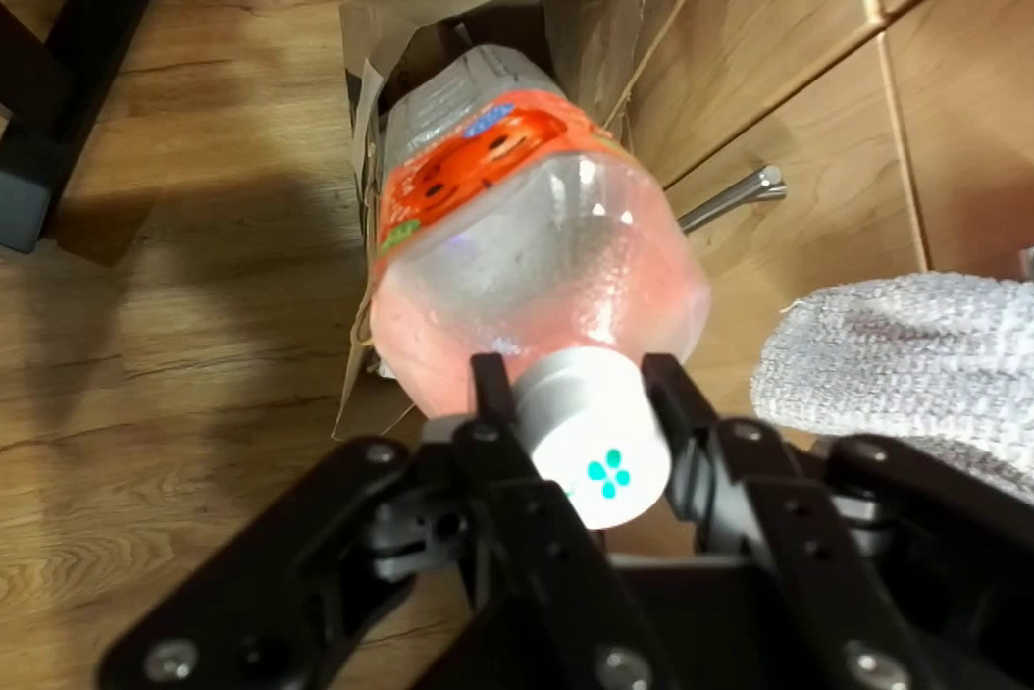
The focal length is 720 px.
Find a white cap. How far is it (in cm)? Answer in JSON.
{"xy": [590, 433], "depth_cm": 14.7}
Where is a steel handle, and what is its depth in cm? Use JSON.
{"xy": [760, 187], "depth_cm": 36.5}
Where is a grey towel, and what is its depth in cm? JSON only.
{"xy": [921, 357], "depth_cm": 24.1}
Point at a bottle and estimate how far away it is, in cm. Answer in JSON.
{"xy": [538, 269], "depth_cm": 18.3}
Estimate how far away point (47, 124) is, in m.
0.829
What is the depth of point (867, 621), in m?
0.075
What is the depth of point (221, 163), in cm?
95.3
